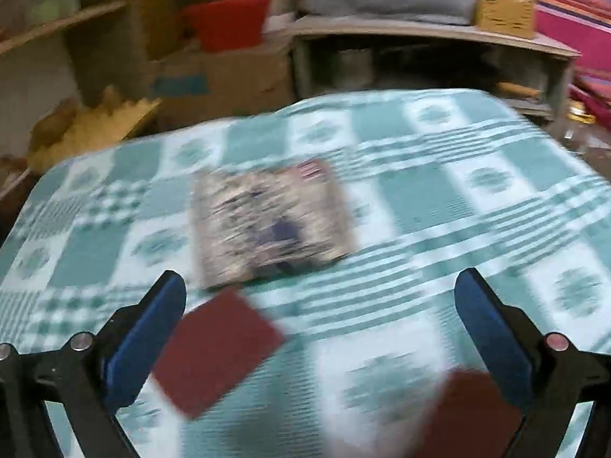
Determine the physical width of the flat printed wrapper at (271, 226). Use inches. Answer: 3.2
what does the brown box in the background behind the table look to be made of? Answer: It looks like cardboard.
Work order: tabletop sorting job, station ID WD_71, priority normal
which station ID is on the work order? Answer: Station WD_71
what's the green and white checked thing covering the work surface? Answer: It's a patterned tablecloth.
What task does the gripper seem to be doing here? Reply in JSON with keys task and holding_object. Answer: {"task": "probably picking up or arranging flat items on a table", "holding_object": false}
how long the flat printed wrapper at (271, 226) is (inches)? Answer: 4.8
